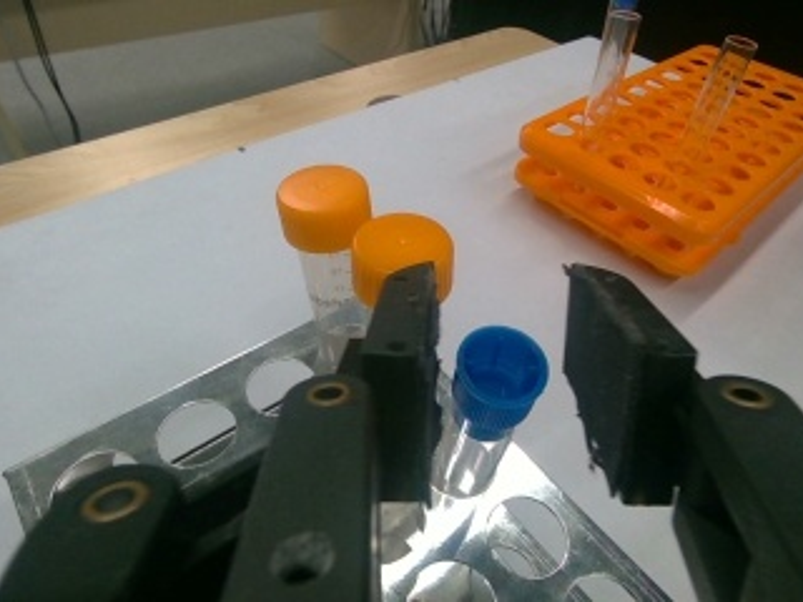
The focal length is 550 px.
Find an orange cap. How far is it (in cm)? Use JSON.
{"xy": [322, 194], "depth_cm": 11.9}
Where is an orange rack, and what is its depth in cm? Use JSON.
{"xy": [666, 201], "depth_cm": 27.3}
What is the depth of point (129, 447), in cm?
13.0
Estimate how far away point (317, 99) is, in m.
0.46
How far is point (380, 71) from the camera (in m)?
0.51
